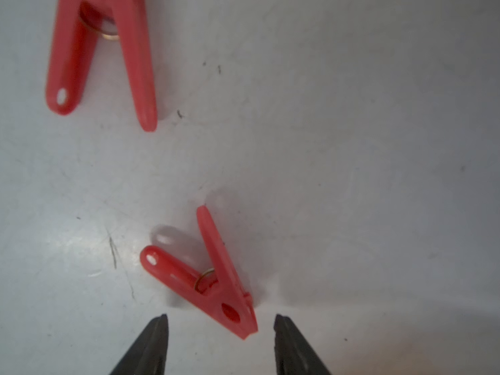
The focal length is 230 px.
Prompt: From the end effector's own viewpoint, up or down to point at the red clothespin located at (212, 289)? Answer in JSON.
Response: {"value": "up"}

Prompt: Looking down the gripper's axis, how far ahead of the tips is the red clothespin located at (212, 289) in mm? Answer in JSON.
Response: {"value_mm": 6}

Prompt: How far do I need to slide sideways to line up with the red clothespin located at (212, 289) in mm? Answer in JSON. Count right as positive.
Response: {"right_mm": -5}

